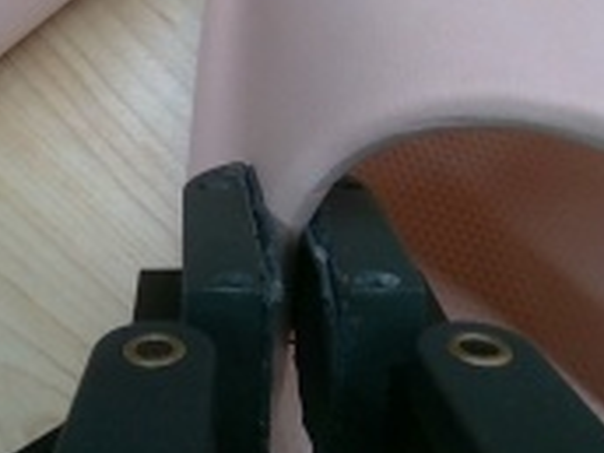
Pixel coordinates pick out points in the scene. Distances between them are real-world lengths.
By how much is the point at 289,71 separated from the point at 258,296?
0.04 metres

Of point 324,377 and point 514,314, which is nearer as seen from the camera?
point 324,377

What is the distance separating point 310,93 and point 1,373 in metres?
0.10

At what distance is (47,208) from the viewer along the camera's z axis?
0.16m

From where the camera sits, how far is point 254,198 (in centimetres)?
9.6

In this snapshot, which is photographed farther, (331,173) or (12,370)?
(12,370)

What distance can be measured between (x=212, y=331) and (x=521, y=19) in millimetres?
52

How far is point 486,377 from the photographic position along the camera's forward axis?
0.232 ft

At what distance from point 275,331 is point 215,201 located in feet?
0.07

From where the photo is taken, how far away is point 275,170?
0.317 feet

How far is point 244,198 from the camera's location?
0.09 metres

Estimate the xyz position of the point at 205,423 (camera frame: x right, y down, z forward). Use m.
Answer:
(-0.008, 0.016, 0.062)

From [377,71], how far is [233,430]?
0.04 meters

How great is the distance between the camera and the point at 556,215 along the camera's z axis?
15.1 cm

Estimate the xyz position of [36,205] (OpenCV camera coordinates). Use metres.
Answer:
(-0.057, -0.005, 0.160)

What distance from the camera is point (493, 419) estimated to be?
6.5cm

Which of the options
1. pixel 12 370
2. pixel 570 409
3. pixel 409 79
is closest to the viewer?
pixel 570 409

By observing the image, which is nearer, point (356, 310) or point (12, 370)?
point (356, 310)

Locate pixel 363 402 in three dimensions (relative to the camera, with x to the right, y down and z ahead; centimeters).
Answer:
(0.6, 1.8, 7.9)

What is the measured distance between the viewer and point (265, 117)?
10.7 cm

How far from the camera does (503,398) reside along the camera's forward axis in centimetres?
6.8

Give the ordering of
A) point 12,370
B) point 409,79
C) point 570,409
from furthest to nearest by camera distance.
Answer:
point 12,370 → point 409,79 → point 570,409

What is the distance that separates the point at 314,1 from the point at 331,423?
6.0 centimetres
